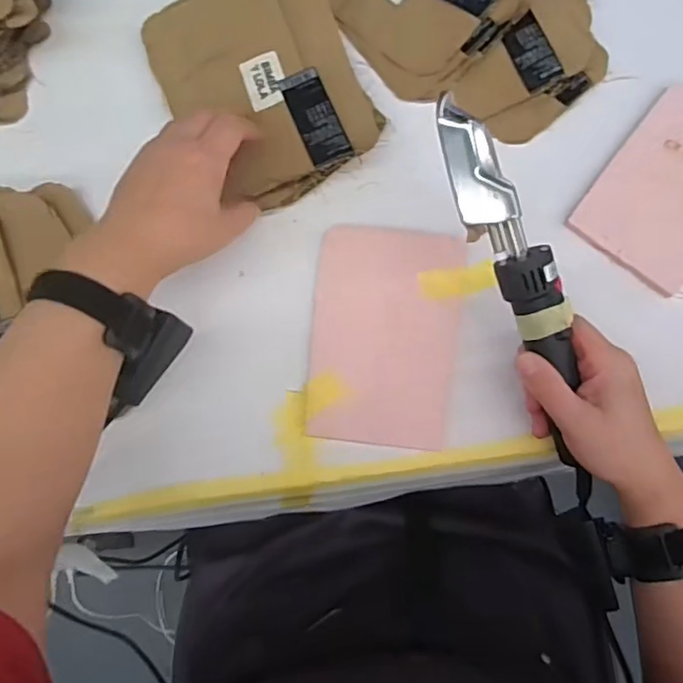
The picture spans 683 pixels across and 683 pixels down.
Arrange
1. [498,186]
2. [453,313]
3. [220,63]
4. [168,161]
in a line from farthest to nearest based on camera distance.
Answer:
1. [220,63]
2. [453,313]
3. [168,161]
4. [498,186]

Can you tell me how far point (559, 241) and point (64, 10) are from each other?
0.51 metres

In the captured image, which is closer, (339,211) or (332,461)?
(332,461)

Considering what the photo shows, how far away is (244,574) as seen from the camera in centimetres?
56.8

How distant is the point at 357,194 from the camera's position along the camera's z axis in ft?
1.67

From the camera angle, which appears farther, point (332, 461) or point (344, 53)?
point (344, 53)

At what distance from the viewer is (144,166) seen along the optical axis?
42.2 cm

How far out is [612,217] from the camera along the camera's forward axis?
0.48m

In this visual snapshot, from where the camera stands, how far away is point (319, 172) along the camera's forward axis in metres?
0.49

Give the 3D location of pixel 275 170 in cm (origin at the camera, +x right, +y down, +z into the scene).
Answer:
(-5.3, -13.9, 48.9)

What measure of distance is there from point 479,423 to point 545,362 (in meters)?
0.08

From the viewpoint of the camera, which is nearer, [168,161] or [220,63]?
[168,161]

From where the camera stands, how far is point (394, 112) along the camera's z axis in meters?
0.52

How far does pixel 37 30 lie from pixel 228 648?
59.5 cm

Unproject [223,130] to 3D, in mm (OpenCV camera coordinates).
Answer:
(-84, -151, 434)

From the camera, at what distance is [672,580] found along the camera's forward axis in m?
0.37

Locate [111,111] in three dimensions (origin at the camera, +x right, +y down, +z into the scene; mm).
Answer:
(-210, -210, 561)

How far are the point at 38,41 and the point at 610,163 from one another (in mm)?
536

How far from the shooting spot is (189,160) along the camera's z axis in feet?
1.36

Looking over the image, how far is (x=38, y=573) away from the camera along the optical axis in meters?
0.31

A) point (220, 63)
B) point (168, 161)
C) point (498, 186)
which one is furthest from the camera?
point (220, 63)

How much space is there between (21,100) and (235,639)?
0.53 metres

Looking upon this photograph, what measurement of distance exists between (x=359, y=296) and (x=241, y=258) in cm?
10.3
